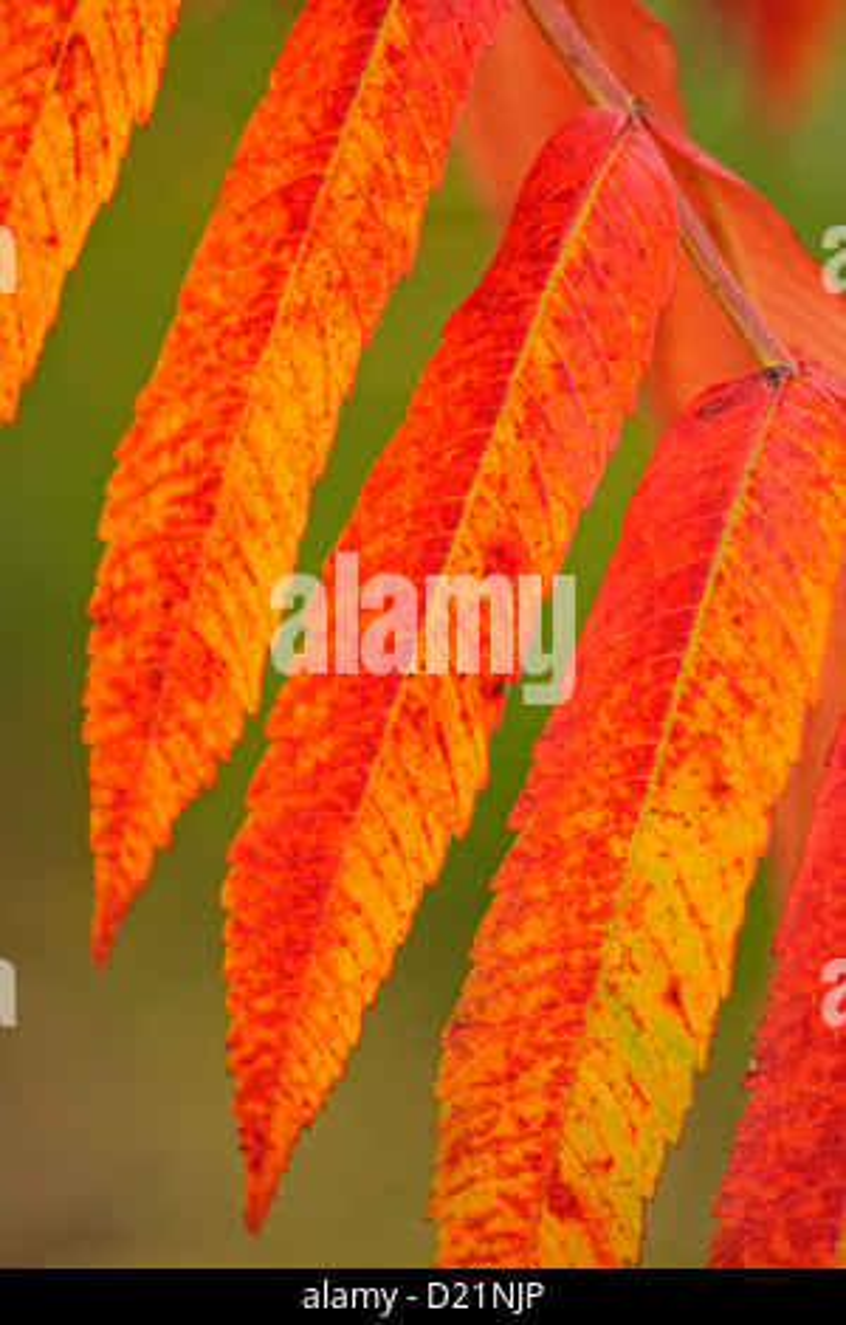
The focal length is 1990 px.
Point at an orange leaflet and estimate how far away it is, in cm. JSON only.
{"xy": [421, 525], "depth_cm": 16.5}
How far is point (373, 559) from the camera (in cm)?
16.7
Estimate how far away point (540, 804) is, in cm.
16.9
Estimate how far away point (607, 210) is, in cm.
17.1
